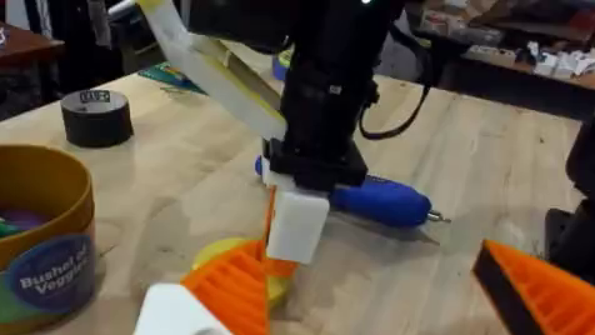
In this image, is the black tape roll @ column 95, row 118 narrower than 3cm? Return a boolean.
False
